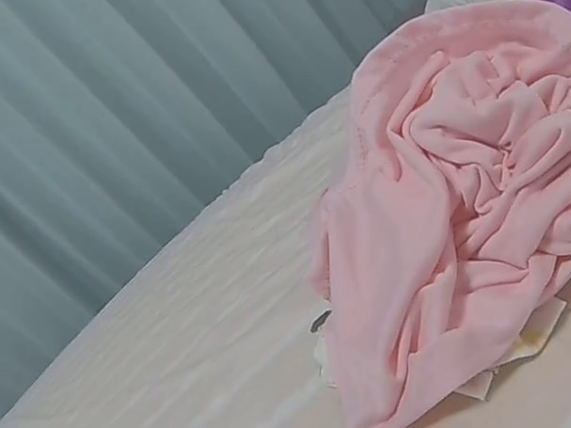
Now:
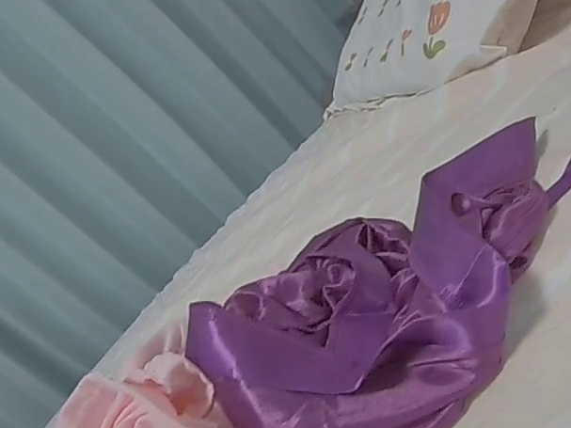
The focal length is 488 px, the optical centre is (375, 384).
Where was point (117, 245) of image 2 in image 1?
[168, 154]
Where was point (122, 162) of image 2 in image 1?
[184, 67]
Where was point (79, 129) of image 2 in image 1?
[142, 29]
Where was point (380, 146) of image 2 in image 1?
hidden
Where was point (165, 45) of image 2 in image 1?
out of view
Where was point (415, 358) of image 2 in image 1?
out of view
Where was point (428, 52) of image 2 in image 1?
out of view
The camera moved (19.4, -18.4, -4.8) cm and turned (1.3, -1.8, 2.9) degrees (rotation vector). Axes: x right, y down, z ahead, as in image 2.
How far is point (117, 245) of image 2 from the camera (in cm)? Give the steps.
Same point in image 1: (168, 154)
Lens distortion: too large to triangulate
Depth ~ 134.2 cm
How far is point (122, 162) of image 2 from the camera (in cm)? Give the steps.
Same point in image 1: (184, 67)
Lens distortion: too large to triangulate
Depth ~ 123.7 cm
